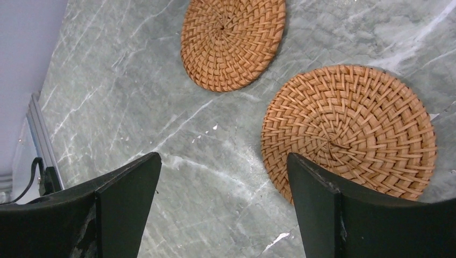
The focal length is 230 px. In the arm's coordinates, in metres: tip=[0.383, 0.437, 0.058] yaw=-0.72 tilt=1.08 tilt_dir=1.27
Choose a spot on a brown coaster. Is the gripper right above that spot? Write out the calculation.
Brown coaster: pixel (232, 28)
Spot straight below the gripper: (256, 154)
Error right in the image ≈ -0.016 m
Error up in the image ≈ 0.102 m
Image right, in the arm's axes = (cos(yaw), sin(yaw)) = (cos(-0.72), sin(-0.72)) = (0.752, -0.659)
Image up, in the arm's axes = (-sin(yaw), cos(yaw)) = (0.659, 0.752)
Move = error right × image right + error up × image up = -0.016 × (0.752, -0.659) + 0.102 × (0.659, 0.752) = (0.055, 0.087) m
New position = tip + move = (0.383, 0.437) + (0.055, 0.087) = (0.438, 0.524) m
Length of the move = √(0.055² + 0.087²) = 0.103 m
Lined up (within 0.02 m)? 0.103 ≥ 0.02, so no
